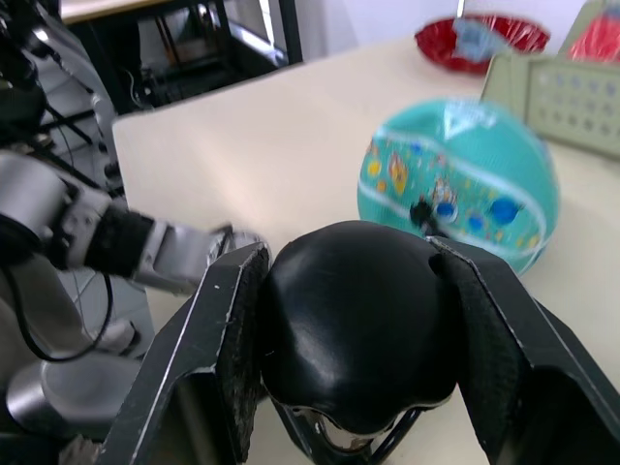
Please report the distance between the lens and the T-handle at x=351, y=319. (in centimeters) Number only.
7.2

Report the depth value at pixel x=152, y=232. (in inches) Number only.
12.2

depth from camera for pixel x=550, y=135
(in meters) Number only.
0.481

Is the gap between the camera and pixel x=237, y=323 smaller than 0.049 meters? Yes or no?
no

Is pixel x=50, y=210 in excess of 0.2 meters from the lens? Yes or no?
yes

